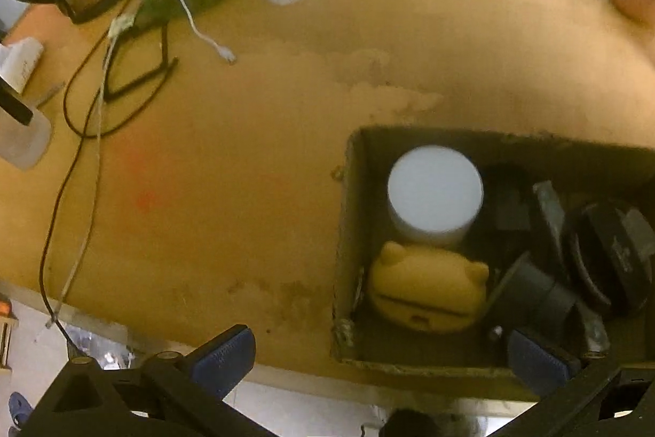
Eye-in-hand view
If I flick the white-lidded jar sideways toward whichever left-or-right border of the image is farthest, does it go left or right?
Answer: left
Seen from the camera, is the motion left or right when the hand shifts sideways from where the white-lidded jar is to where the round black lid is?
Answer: right
